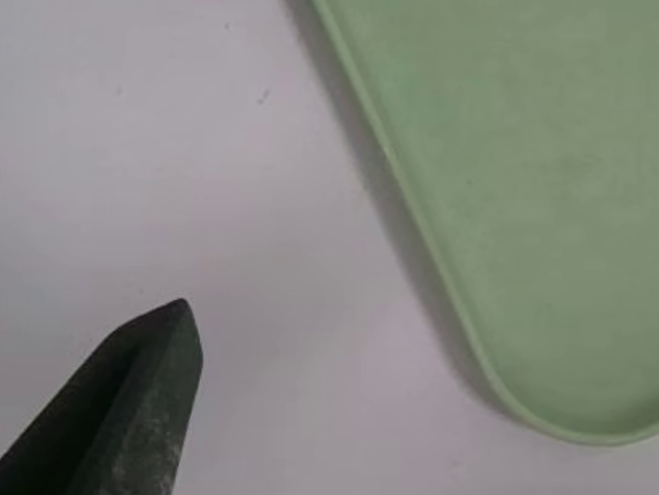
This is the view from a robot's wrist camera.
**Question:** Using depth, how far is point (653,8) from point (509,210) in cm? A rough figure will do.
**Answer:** roughly 6 cm

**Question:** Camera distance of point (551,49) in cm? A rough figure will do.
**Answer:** I'd estimate 27 cm.

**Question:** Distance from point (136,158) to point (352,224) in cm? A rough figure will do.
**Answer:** About 6 cm apart.

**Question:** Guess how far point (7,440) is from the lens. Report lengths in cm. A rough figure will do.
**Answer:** Point (7,440) sits about 28 cm away.

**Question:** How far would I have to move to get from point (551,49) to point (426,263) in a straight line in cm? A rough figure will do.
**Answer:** Roughly 6 cm.

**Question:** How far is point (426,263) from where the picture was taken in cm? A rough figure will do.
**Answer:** Depth: 27 cm.

